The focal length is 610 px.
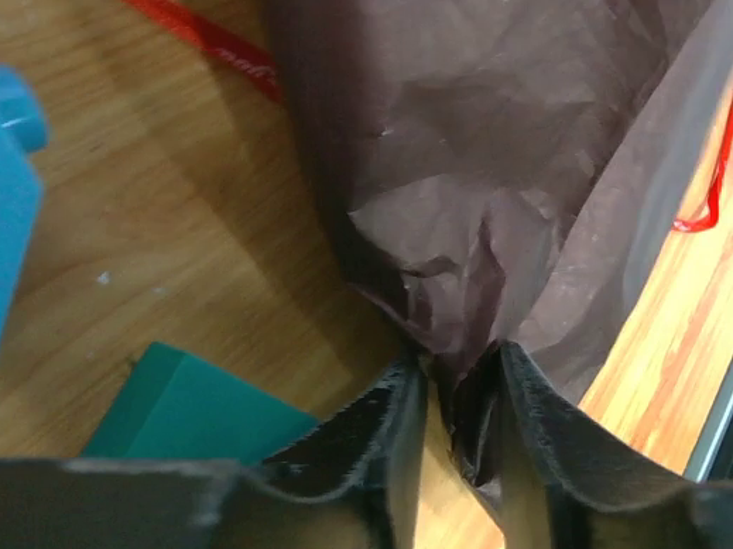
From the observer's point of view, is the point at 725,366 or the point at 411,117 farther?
the point at 725,366

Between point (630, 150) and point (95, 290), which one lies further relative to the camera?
point (630, 150)

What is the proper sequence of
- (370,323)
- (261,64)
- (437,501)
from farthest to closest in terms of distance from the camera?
1. (437,501)
2. (370,323)
3. (261,64)

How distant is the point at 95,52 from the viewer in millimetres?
101

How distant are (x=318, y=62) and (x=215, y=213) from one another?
0.109 feet

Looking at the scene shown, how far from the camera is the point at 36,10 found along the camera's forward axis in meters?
0.095

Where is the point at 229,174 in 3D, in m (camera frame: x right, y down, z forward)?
(-0.024, -0.018, 0.117)

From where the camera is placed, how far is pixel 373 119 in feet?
0.392

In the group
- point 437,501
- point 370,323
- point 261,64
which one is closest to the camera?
point 261,64

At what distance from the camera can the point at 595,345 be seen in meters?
0.176

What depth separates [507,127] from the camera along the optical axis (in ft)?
0.464

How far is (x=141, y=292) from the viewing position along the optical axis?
0.108 m

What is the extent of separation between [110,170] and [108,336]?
0.027 metres

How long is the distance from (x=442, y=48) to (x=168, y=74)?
0.055 metres

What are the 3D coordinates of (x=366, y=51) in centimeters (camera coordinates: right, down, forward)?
(0.0, -4.2, 11.7)

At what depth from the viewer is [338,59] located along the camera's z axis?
115 mm

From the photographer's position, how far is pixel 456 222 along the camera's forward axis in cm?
13.0

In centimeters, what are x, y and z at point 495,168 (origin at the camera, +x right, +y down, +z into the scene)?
(3.0, -2.5, 13.9)

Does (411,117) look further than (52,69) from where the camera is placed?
Yes

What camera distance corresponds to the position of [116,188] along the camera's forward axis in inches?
4.11

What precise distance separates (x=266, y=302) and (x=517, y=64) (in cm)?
8.1

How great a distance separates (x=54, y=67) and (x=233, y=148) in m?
0.030

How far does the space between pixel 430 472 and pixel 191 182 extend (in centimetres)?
9.7
